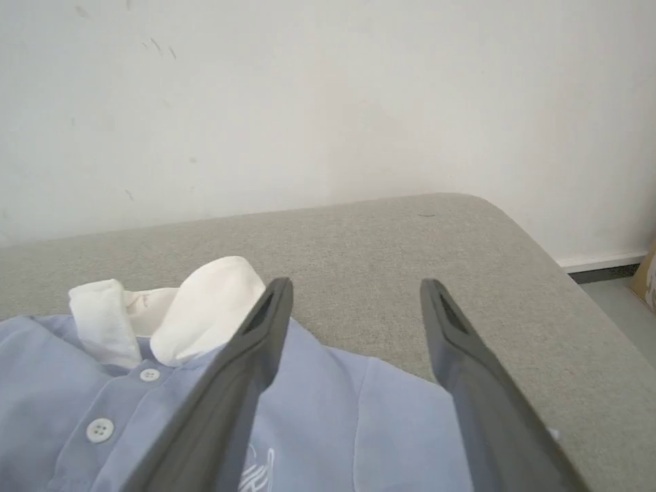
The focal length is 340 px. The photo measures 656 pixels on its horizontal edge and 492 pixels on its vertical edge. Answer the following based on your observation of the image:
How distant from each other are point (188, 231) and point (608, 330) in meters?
0.471

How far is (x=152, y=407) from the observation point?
20.7 cm

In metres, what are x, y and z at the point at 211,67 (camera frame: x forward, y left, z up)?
(0.485, 0.164, 0.251)

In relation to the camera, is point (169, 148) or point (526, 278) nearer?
point (526, 278)

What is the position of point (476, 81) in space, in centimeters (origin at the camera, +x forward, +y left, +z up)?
(50.6, -23.2, 25.8)

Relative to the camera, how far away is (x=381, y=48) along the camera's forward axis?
0.476 metres

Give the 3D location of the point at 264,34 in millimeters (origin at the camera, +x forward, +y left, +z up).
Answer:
(463, 87, 289)

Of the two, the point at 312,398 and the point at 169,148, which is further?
the point at 169,148

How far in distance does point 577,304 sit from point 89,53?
2.185 feet

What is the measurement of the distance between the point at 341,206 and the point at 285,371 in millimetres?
299

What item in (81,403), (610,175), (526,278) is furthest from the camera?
(610,175)

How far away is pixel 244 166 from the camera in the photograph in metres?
0.577

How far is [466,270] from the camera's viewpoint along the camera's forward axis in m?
0.339

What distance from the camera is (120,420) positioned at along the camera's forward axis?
198mm

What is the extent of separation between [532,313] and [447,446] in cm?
16.2

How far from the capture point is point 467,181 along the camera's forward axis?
2.009 feet

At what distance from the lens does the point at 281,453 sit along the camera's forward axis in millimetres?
182

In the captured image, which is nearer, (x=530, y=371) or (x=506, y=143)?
(x=530, y=371)

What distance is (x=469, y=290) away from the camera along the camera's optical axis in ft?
1.029

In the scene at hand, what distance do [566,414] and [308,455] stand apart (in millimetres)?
174

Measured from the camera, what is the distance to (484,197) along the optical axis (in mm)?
634

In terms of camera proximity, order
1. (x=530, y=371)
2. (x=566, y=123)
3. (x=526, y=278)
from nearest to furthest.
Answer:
(x=530, y=371)
(x=526, y=278)
(x=566, y=123)

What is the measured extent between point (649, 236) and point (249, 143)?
92.2cm
